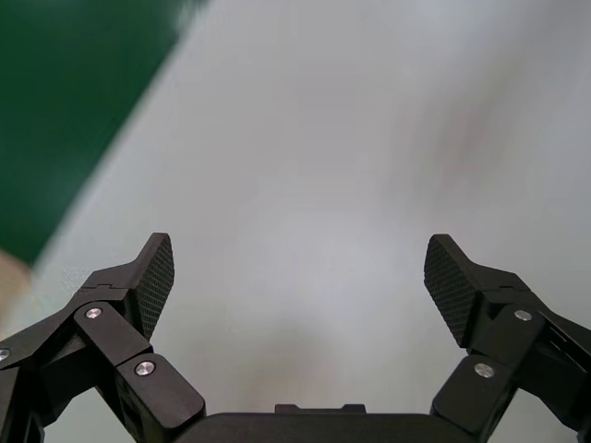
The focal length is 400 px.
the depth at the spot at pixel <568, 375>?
The camera is 100 millimetres from the spot at pixel <568, 375>.
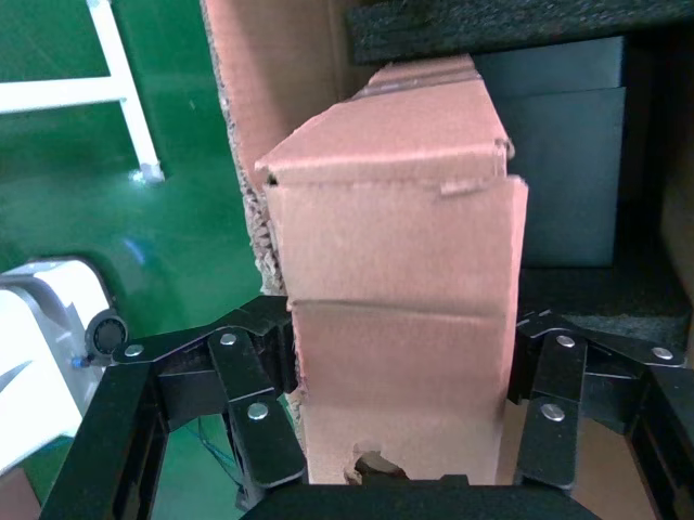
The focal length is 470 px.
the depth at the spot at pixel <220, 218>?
The camera is 1489 millimetres from the spot at pixel <220, 218>.
